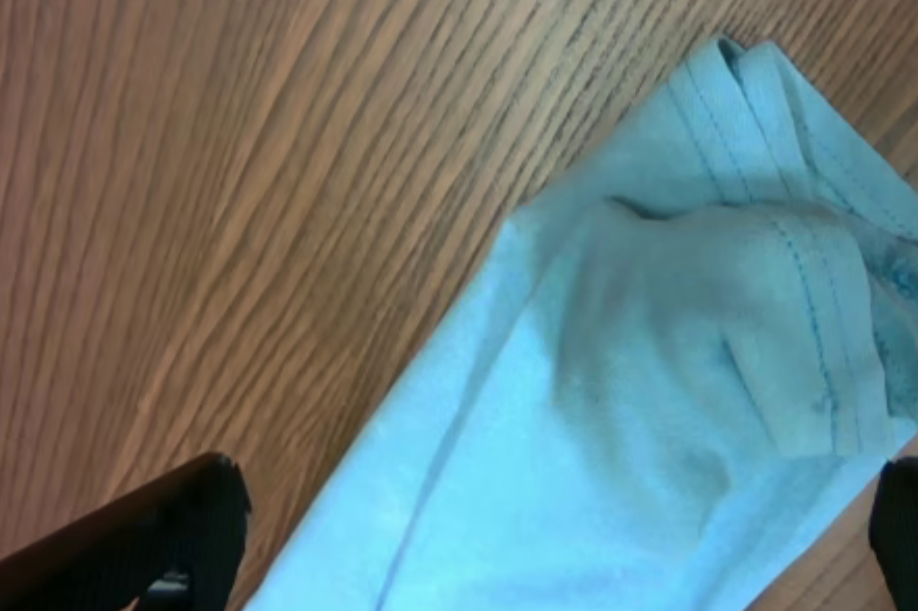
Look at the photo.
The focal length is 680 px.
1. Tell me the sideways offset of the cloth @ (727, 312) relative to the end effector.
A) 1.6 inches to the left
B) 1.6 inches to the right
B) 1.6 inches to the right
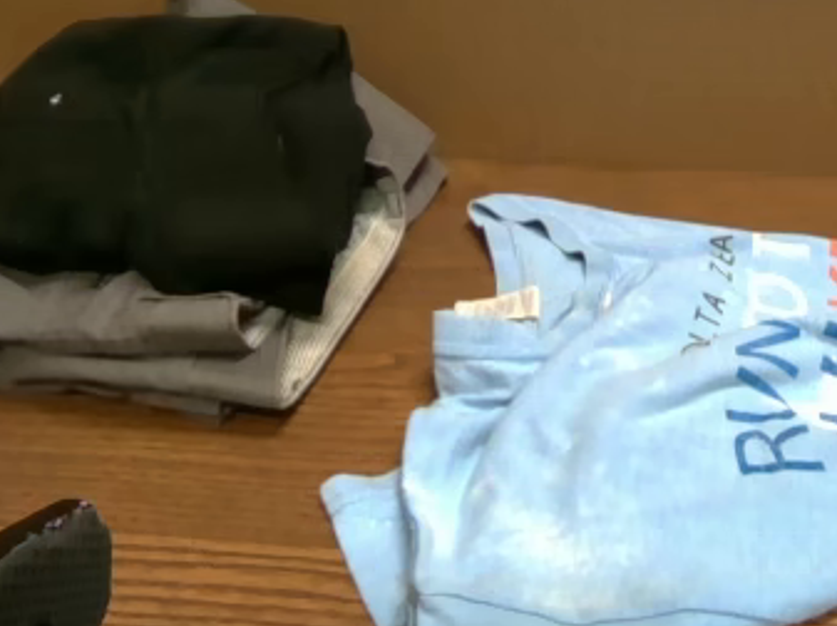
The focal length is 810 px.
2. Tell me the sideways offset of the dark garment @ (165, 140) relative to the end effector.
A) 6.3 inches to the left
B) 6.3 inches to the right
A) 6.3 inches to the left
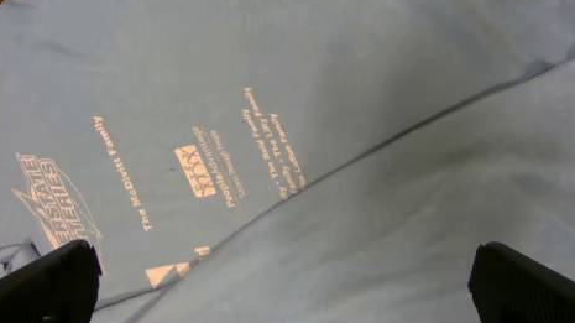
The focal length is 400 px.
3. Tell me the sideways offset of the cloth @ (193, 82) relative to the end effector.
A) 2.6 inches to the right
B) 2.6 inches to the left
B) 2.6 inches to the left
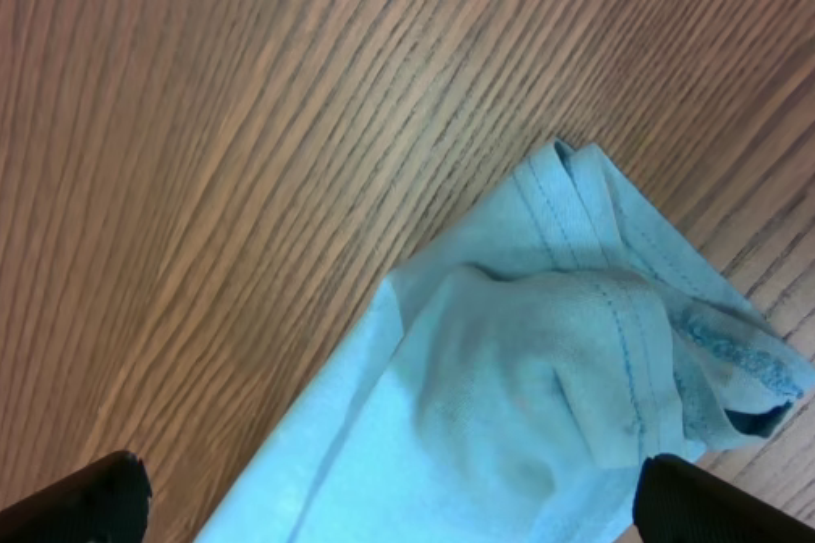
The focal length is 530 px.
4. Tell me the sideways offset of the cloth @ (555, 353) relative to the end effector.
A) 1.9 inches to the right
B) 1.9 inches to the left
A) 1.9 inches to the right
